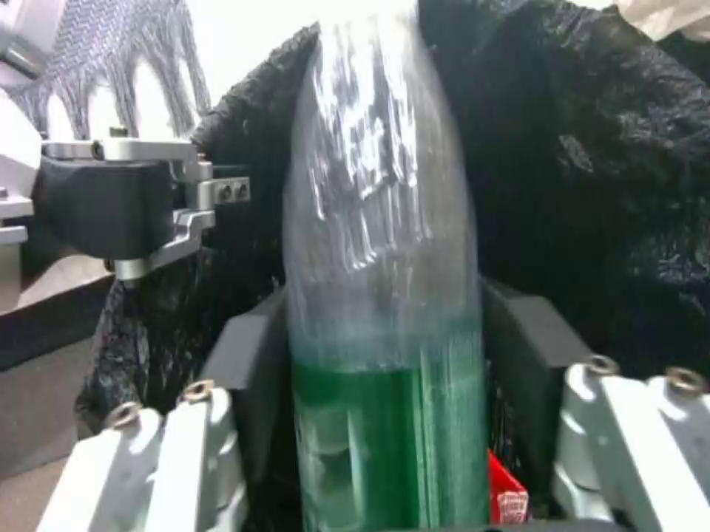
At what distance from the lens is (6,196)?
0.399 ft

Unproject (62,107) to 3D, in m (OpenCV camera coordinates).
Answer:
(-0.325, -0.130, 0.401)

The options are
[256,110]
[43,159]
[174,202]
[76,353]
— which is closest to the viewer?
[43,159]

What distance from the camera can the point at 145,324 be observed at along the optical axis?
166 mm

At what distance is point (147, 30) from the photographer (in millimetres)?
412

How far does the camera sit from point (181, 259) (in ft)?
0.568

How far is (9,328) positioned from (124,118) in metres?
0.275

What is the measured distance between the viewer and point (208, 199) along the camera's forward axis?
0.571 feet

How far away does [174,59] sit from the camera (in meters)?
0.421

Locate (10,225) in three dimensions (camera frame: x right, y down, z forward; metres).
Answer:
(-0.118, -0.009, 0.123)

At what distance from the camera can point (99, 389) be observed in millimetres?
163

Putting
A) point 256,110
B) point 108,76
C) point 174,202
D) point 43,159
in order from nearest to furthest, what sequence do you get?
point 43,159, point 174,202, point 256,110, point 108,76

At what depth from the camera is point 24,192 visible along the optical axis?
4.93 inches

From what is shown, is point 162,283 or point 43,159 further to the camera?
point 162,283

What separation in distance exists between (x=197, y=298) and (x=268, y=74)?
0.099 metres

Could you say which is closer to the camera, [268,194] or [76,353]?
[268,194]

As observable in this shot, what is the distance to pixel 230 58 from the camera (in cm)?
44.0

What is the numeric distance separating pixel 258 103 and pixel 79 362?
540 millimetres

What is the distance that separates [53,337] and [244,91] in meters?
0.500

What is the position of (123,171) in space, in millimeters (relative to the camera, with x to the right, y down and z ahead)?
(-85, -25, 132)

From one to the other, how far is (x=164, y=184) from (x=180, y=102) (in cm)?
32.9

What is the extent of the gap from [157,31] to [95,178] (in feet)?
1.183
